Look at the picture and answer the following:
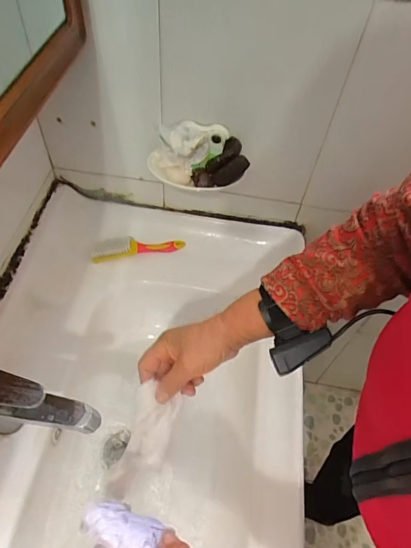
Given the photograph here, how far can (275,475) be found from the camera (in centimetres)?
51.5

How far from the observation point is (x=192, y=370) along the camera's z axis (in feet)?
1.410

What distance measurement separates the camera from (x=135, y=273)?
710 millimetres

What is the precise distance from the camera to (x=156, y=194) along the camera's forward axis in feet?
2.391

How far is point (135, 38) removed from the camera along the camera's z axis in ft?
1.580

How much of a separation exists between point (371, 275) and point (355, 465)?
173mm

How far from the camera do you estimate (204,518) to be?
57.8 centimetres

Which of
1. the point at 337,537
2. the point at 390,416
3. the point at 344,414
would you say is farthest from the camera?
the point at 344,414

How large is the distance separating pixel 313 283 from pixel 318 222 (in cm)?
35.0

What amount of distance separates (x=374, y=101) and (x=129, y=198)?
44.1cm

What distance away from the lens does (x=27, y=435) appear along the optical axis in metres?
0.552

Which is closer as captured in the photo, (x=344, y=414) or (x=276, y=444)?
(x=276, y=444)

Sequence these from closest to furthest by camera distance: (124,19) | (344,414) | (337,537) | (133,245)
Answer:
(124,19) → (133,245) → (337,537) → (344,414)

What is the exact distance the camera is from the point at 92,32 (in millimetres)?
485

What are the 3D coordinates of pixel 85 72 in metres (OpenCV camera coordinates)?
(-0.164, -0.275, 0.539)

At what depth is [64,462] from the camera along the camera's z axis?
0.610m

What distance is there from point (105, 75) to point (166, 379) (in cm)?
41.4

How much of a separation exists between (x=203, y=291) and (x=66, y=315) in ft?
0.785

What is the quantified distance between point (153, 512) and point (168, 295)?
340 mm

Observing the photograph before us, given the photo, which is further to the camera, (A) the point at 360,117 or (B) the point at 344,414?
(B) the point at 344,414

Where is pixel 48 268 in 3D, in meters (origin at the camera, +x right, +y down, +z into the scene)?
(-0.264, -0.010, 0.664)

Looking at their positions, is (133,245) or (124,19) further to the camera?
(133,245)

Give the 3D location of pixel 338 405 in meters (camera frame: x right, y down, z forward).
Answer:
(0.421, 0.416, 1.244)
